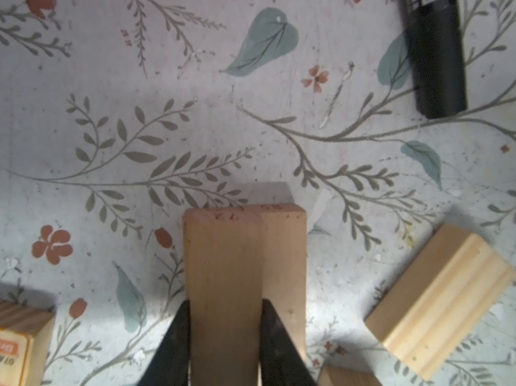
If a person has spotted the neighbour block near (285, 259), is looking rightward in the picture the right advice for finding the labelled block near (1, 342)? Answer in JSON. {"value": "no"}
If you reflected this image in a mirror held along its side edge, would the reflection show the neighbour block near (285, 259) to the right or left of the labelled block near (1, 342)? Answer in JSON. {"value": "left"}
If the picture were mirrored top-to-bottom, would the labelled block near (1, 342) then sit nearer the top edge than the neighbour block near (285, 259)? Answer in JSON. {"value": "yes"}
